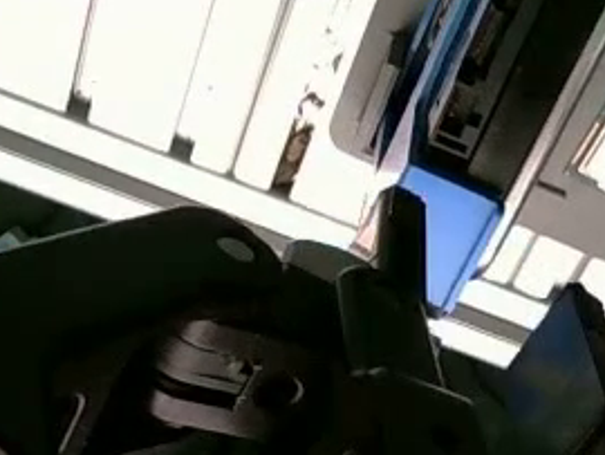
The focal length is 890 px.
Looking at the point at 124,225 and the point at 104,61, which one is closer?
the point at 124,225

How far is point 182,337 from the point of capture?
10.2cm

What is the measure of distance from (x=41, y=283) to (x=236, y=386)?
1.01 inches

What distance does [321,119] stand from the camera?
1.120 ft

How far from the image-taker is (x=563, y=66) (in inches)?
6.46

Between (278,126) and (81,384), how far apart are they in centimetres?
26.1

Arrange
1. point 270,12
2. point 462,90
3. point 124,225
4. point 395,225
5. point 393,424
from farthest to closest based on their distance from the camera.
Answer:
point 270,12 → point 462,90 → point 395,225 → point 124,225 → point 393,424

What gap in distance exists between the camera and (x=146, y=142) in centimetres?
35.5

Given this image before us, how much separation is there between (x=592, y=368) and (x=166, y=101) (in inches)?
9.78

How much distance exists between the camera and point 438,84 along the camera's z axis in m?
0.182

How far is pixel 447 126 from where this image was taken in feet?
0.570

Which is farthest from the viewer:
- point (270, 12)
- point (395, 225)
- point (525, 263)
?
point (525, 263)

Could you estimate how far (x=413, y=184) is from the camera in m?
0.174

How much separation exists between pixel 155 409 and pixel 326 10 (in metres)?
0.241

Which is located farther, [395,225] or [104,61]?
[104,61]

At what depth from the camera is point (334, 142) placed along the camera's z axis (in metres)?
0.335

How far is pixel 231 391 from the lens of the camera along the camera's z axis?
10.5 cm

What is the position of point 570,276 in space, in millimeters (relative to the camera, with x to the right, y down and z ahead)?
(109, 19, 351)

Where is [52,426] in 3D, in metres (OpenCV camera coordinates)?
(-0.021, 0.017, 0.077)

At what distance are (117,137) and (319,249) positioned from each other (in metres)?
0.240

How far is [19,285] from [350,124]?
248 millimetres

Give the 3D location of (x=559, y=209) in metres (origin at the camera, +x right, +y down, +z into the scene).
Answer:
(0.097, -0.007, 0.329)

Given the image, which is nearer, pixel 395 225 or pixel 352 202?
pixel 395 225
